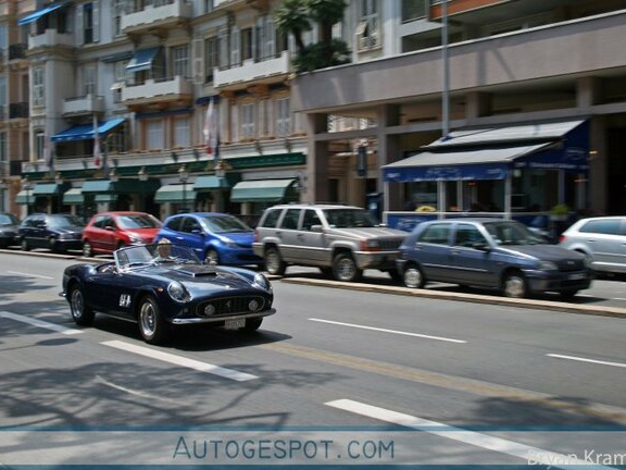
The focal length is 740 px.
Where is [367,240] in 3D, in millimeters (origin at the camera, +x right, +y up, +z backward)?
(1212, -132, -16263)

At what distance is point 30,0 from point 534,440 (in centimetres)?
5260

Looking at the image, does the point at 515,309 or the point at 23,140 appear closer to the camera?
the point at 515,309

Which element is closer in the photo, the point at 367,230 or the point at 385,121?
the point at 367,230

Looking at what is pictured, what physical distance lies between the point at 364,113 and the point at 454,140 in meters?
7.30

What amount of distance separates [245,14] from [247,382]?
3187 centimetres

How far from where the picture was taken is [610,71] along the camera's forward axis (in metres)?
21.8

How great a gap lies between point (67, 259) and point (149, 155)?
1751cm

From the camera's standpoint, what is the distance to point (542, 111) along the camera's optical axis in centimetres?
2428

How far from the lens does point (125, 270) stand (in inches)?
403

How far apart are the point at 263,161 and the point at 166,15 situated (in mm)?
11021

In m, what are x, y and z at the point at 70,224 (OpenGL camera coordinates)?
(-9.52, 0.40, -28.73)

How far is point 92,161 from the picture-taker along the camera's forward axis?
4564 cm

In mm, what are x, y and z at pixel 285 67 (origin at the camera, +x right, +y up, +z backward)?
(-1274, 7667, -33801)

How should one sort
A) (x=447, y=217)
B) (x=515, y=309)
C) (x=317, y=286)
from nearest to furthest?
(x=515, y=309) < (x=317, y=286) < (x=447, y=217)

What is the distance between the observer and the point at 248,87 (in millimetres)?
36188

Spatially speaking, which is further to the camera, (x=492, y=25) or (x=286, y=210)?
(x=492, y=25)

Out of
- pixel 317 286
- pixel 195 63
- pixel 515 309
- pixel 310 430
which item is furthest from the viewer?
pixel 195 63

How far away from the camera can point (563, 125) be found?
2258 cm

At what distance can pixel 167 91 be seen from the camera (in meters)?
39.9

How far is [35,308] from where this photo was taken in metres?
13.2

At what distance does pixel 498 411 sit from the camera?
20.7 ft

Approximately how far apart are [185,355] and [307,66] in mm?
23012
